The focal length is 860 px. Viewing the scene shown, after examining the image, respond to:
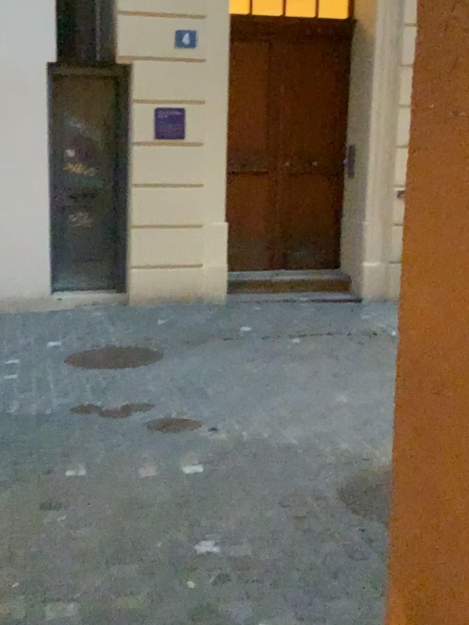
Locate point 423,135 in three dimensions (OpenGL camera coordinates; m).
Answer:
(0.36, 0.34, -1.62)

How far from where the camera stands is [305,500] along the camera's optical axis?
344cm

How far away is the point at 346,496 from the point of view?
11.4 ft

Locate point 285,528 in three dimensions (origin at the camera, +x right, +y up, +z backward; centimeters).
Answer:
(18, -77, -318)

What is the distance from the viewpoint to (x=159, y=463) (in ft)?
12.6

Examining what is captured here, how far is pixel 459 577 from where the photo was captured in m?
1.52

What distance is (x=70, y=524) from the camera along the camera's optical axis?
3188mm

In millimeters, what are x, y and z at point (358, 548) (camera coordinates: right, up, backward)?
(419, -801, -3039)

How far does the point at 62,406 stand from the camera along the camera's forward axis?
470cm

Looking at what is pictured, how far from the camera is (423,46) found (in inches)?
63.3

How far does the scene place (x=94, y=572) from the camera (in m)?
2.82

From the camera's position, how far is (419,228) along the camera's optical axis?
65.4 inches
